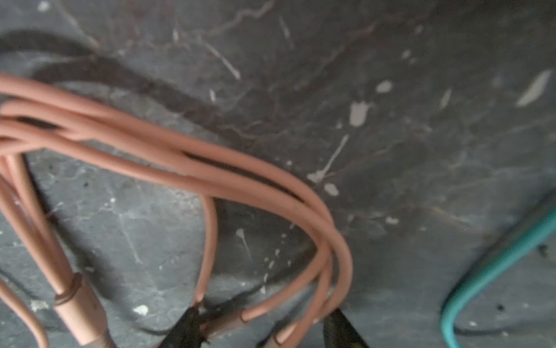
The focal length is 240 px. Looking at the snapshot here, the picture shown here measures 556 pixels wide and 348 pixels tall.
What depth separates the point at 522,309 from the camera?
3.43 inches

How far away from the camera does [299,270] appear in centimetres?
8.3

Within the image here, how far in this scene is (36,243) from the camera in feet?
0.24

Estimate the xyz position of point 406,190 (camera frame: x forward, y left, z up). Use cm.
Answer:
(6.7, -3.5, -0.4)

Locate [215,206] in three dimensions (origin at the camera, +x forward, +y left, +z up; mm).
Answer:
(72, 19, -9)

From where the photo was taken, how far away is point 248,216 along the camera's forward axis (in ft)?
0.24

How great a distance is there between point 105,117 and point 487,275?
11.9 centimetres

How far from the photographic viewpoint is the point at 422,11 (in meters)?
0.05

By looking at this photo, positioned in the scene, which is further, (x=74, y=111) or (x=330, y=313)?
(x=330, y=313)

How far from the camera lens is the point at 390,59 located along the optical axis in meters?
0.05

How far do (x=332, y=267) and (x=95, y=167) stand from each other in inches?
3.13

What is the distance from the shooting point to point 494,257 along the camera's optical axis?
77mm

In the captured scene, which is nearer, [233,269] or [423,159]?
[423,159]

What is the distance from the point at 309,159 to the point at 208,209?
0.03m

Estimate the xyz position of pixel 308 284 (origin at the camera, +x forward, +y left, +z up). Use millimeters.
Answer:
(86, -11, -38)

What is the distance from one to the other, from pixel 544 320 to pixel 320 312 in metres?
0.08

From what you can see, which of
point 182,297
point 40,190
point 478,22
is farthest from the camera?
point 182,297

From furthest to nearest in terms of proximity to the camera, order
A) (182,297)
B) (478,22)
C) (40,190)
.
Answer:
(182,297)
(40,190)
(478,22)

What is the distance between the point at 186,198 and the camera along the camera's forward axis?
0.231 feet

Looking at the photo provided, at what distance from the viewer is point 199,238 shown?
7.8 centimetres

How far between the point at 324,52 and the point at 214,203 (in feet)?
0.15

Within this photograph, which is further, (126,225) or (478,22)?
(126,225)

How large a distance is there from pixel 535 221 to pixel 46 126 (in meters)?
0.14
